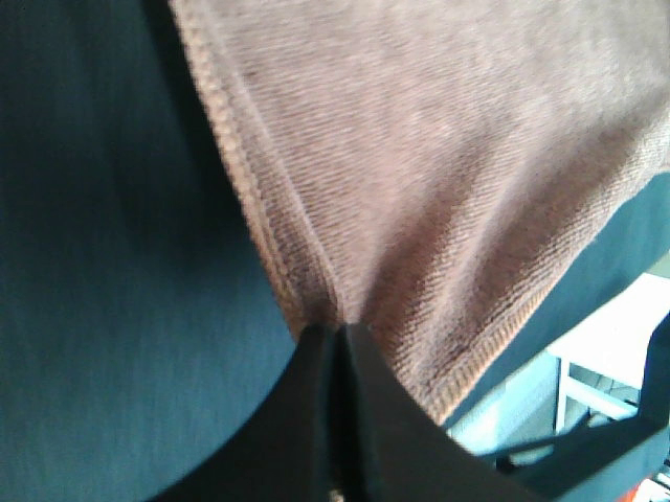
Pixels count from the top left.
Along the camera's viewing axis, the spot at pixel <182, 428> is 6.1 inches out.
In camera coordinates, the spot at pixel <50, 331> has a depth of 4.9 inches.
From where the picture was taken, the spot at pixel <221, 391> is about 6.4 inches away.
The distance between the lens and the spot at pixel <263, 300> is 6.5 inches.
